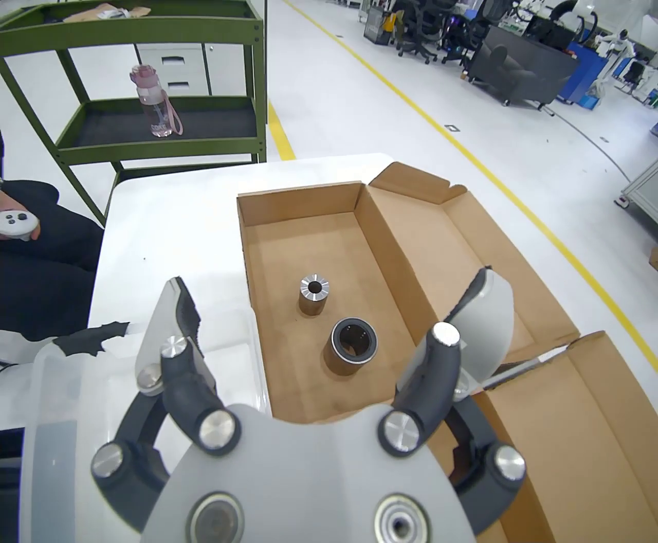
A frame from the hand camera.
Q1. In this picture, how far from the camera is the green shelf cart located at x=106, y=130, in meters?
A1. Roughly 0.826 m.

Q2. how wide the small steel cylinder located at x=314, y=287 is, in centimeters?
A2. Roughly 3.5 cm.

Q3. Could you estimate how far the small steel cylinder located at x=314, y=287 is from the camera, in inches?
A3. Roughly 12.7 in.

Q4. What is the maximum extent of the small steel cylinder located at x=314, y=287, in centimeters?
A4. Roughly 5.8 cm.

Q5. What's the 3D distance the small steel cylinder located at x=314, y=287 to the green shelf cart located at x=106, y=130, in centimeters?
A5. Roughly 102.7 cm.

